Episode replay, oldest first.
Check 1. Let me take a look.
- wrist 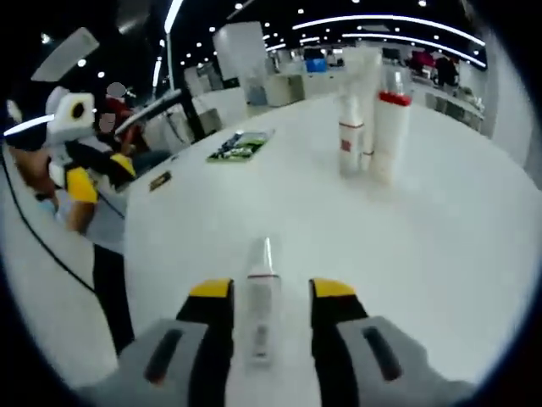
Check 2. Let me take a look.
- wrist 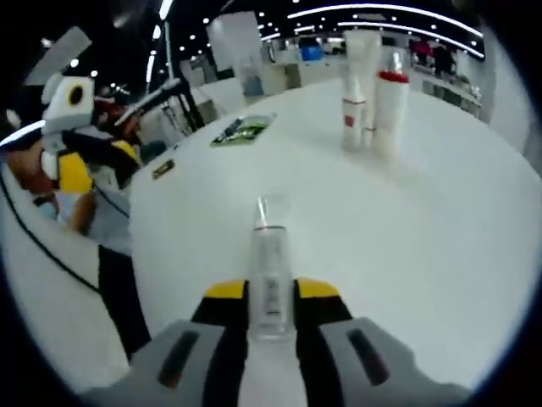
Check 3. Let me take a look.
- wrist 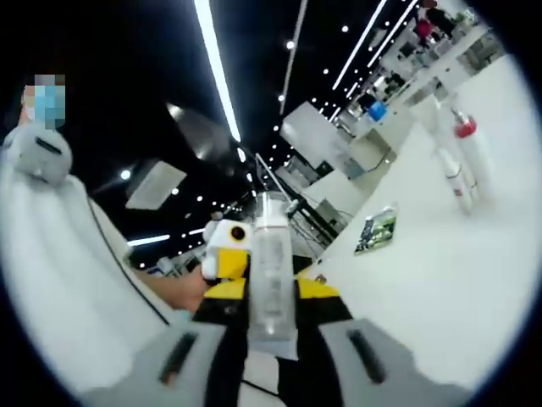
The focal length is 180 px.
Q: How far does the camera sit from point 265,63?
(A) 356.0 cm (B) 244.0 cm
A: B
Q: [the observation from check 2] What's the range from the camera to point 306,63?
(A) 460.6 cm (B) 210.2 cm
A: B
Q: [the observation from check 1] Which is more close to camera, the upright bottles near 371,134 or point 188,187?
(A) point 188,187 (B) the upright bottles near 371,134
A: B
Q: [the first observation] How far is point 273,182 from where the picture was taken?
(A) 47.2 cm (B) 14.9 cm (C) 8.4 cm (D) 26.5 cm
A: D
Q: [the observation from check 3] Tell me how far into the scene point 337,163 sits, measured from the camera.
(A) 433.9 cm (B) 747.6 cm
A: A
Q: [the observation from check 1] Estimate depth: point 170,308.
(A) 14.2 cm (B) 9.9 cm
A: A
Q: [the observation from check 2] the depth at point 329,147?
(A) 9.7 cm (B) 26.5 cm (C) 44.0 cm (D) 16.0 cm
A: B
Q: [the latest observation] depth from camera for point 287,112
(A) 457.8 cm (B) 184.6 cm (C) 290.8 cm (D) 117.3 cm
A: A
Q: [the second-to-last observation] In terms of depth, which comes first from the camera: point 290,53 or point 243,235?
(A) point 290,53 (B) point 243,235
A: B
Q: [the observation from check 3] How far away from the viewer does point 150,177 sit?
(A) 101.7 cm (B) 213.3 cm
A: B
